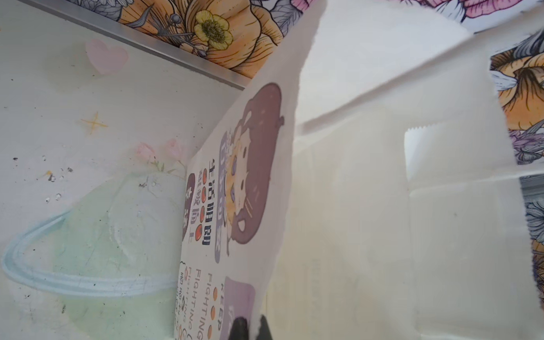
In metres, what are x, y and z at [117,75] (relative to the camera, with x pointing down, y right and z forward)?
(-0.120, -0.212, 0.349)

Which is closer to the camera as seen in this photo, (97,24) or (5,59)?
(5,59)

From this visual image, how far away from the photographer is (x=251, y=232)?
10.2cm

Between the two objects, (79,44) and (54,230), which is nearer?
(54,230)

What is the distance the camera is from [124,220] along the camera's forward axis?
0.999ft

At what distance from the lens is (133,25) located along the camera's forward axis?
39.7cm

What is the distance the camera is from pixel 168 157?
350 mm

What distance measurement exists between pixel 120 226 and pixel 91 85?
0.177m

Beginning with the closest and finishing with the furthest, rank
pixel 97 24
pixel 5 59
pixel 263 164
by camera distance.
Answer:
pixel 263 164 → pixel 5 59 → pixel 97 24

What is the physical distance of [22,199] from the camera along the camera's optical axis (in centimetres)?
26.4

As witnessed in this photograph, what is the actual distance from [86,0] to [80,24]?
0.038 meters

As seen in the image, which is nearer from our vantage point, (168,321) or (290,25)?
(168,321)

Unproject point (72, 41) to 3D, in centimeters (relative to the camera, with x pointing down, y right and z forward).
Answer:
(-15.8, -26.4, 33.4)

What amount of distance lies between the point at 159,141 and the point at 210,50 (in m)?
0.170

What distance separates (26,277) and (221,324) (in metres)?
0.271

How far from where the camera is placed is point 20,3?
1.044 ft

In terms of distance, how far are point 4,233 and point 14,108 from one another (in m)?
0.135

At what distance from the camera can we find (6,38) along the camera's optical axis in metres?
0.300

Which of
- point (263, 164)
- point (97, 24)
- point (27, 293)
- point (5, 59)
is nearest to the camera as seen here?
point (263, 164)

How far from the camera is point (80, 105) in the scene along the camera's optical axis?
317mm

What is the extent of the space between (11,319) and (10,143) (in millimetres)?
174

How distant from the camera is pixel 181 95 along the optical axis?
38.4cm

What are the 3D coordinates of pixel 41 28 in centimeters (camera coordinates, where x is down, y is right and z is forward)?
(-16.8, -29.5, 32.0)
